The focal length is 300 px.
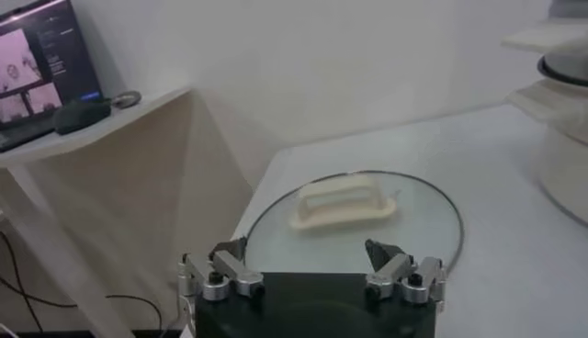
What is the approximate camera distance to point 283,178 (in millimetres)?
586

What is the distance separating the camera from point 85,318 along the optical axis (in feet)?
3.165

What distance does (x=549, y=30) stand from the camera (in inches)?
9.67

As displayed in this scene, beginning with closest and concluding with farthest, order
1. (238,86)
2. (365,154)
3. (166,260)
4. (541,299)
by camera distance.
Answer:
1. (541,299)
2. (365,154)
3. (238,86)
4. (166,260)

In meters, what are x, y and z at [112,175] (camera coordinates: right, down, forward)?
(-0.546, 0.005, 0.905)

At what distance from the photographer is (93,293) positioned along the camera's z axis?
96.4cm

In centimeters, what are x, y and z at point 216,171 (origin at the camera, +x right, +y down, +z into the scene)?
(-20.9, -0.8, 81.8)

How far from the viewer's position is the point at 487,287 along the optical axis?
0.890 ft

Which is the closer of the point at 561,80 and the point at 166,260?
the point at 561,80

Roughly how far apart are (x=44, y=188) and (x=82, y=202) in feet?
0.449

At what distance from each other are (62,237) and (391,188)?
1.067 m

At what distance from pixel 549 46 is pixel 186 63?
669 millimetres

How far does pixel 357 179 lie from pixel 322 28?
38.0 cm

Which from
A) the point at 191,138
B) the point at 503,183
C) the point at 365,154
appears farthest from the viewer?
the point at 191,138

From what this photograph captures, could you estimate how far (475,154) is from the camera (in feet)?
1.526

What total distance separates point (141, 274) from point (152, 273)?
0.051m

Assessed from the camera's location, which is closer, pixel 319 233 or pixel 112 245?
pixel 319 233

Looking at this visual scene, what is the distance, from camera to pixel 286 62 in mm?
652

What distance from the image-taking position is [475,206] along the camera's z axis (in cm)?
36.5

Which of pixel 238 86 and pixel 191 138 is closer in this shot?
pixel 238 86

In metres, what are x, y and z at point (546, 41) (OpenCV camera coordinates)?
(0.194, -0.102, 0.231)

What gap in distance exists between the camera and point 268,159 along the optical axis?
0.764 metres

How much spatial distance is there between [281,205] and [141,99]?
0.412 metres
